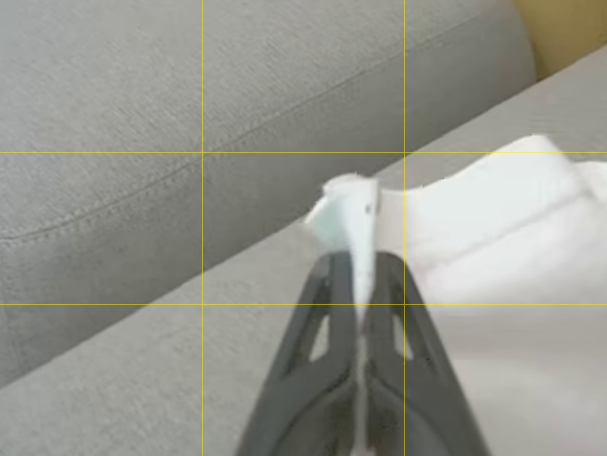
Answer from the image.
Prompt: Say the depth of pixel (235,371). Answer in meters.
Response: 0.262

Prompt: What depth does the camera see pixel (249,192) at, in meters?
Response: 0.467

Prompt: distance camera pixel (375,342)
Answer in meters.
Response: 0.085

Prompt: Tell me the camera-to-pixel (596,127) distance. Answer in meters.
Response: 0.363

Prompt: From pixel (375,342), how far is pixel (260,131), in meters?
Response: 0.400

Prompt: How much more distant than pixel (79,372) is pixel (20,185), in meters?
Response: 0.142

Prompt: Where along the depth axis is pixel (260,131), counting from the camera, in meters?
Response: 0.474

